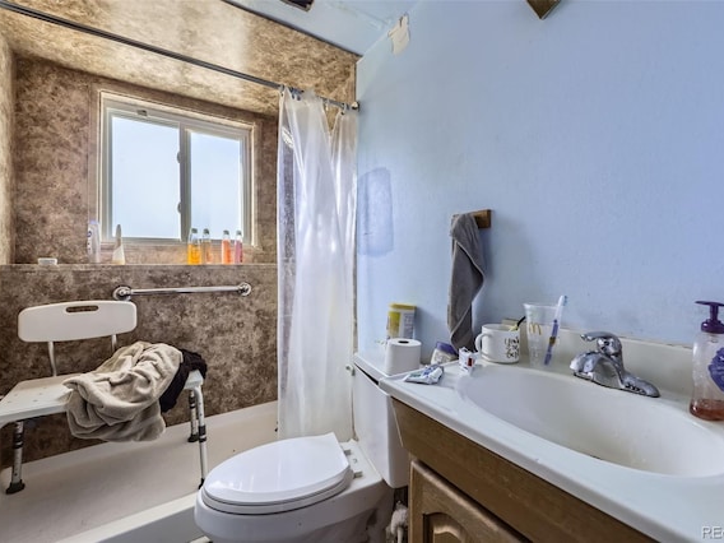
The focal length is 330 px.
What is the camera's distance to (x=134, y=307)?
1.70 meters

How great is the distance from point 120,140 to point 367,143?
1484mm

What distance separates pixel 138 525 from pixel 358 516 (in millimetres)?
821

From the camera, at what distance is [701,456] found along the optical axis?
0.47m

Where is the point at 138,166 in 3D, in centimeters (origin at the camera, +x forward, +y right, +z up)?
(203, -133, 63)

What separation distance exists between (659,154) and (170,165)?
2359mm

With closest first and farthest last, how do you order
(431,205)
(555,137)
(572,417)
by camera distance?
(572,417) < (555,137) < (431,205)

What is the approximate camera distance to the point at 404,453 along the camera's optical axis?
0.95 metres

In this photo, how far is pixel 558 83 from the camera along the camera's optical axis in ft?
2.69

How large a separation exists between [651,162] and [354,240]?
3.93 feet

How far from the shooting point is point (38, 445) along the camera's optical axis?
1.64 m

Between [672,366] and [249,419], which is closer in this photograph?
[672,366]

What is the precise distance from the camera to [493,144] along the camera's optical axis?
986mm

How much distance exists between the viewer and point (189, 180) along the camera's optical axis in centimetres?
214

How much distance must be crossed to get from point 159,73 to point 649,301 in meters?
2.31

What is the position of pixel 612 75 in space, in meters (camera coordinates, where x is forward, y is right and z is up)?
(0.72, 0.57, 0.44)

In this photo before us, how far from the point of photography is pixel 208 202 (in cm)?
219

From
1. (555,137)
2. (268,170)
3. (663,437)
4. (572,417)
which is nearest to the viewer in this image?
(663,437)

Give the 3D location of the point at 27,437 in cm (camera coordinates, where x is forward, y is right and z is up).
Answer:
(162, -157, -78)

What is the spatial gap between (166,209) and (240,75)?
101 cm

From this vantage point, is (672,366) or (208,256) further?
(208,256)

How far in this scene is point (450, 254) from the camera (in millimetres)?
1120

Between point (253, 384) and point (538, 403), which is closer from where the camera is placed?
point (538, 403)
